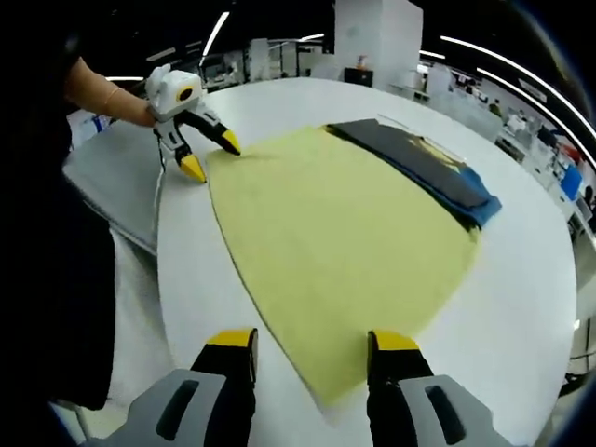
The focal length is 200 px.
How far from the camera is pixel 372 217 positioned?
0.192 metres

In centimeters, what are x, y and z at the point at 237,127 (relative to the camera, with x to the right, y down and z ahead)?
(-16.7, -27.0, 39.4)

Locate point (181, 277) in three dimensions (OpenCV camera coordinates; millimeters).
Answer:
(-114, 34, 149)

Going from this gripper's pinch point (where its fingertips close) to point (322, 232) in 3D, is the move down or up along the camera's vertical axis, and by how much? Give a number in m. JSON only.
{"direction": "up", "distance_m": 0.062}

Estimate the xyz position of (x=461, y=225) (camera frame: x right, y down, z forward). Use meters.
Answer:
(0.186, -0.017, 0.187)

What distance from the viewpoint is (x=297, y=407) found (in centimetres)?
9.0

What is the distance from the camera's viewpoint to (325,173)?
0.797 ft

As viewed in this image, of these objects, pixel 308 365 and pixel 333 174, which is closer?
pixel 308 365

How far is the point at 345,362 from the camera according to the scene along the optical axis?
109 mm

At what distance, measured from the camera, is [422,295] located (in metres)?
0.137

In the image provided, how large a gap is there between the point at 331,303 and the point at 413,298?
66mm

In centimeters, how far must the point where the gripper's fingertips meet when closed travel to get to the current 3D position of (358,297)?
3.1

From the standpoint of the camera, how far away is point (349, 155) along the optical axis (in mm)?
276

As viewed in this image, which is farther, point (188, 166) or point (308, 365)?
point (188, 166)

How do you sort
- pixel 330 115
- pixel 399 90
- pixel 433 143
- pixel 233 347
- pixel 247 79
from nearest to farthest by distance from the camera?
pixel 233 347 < pixel 433 143 < pixel 330 115 < pixel 399 90 < pixel 247 79

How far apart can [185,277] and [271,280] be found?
0.081 metres

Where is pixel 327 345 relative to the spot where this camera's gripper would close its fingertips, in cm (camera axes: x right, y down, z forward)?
(0.1, 1.4, -1.0)

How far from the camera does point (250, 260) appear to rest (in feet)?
0.528

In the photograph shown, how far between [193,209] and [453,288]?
0.288m

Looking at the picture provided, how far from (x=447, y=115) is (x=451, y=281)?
1118 millimetres

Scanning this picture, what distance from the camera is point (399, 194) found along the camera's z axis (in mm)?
219

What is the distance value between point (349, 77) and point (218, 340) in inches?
125.63

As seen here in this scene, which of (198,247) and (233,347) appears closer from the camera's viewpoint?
(233,347)

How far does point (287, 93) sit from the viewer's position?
28.11 inches

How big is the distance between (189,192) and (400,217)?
26.8 cm

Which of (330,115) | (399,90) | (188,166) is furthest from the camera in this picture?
(399,90)

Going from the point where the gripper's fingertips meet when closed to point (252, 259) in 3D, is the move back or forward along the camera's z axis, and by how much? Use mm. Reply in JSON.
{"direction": "forward", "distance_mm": 34}
